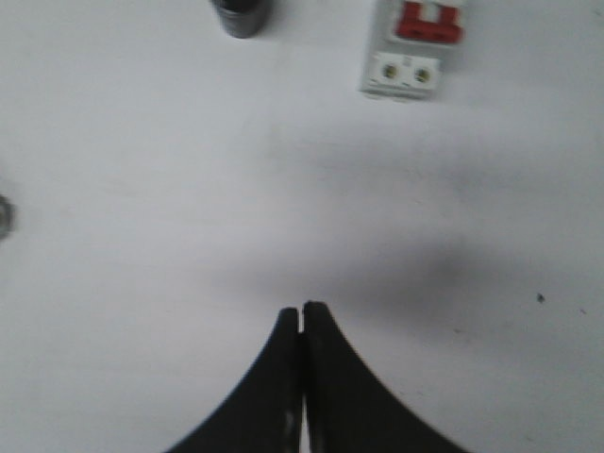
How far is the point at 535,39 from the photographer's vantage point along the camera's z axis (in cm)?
29.4

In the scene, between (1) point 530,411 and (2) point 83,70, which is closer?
(2) point 83,70

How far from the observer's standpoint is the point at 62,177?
294mm

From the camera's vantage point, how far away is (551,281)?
308mm

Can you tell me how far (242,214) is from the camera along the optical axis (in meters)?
0.29

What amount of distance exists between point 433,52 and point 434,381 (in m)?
0.21

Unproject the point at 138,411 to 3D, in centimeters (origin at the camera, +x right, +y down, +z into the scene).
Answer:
(-10.4, 12.7, 30.4)

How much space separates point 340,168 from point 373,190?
0.03 meters

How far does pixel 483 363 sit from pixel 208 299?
187mm

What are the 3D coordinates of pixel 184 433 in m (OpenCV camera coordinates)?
(-0.075, 0.143, 0.307)

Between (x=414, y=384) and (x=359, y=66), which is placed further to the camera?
(x=414, y=384)

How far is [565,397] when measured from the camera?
0.32 metres

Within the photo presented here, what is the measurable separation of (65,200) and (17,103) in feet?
0.22

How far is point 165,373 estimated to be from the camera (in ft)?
0.99

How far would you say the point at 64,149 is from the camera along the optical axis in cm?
29.3

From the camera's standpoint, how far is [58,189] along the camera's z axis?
295 millimetres

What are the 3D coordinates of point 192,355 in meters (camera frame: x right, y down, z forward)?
(-0.069, 0.090, 0.302)

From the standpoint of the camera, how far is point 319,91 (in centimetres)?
29.0

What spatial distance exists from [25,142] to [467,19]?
28.5cm

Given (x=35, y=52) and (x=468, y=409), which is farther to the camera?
(x=468, y=409)

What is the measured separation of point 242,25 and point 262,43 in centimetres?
2.7
